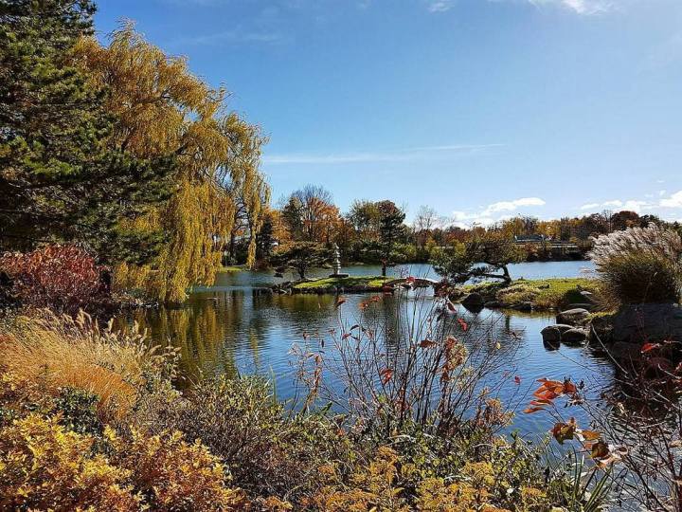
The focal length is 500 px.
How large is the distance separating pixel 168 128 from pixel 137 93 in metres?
1.42

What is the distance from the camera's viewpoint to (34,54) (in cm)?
627

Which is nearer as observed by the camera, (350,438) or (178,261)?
(350,438)

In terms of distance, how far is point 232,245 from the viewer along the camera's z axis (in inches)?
1512

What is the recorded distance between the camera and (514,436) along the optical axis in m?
3.33

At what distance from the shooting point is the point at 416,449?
10.4ft

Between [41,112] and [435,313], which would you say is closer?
[435,313]

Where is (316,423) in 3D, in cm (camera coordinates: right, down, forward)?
(-20, 142, 423)

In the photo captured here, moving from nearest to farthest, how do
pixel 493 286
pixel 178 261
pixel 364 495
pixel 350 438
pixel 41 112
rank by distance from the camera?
pixel 364 495
pixel 350 438
pixel 41 112
pixel 178 261
pixel 493 286

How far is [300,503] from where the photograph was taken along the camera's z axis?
2.72 meters

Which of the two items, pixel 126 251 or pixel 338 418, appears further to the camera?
pixel 126 251

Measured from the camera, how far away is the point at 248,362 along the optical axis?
9.88 m

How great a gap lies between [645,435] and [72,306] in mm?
10826

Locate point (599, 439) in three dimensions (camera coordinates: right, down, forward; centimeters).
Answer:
(100, 71, 193)

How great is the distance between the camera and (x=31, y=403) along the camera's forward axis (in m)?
3.19

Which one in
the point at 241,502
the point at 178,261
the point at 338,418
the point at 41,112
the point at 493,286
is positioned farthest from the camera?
the point at 493,286

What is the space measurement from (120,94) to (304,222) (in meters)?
37.9

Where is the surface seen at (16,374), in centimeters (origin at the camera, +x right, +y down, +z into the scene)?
(-233, 85, 358)

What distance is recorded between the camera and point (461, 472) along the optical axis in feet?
8.79

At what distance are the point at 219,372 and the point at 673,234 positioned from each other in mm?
10833

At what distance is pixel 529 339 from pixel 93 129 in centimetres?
1064

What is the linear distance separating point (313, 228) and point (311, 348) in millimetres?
40387

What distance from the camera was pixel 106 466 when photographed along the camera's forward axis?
6.44ft
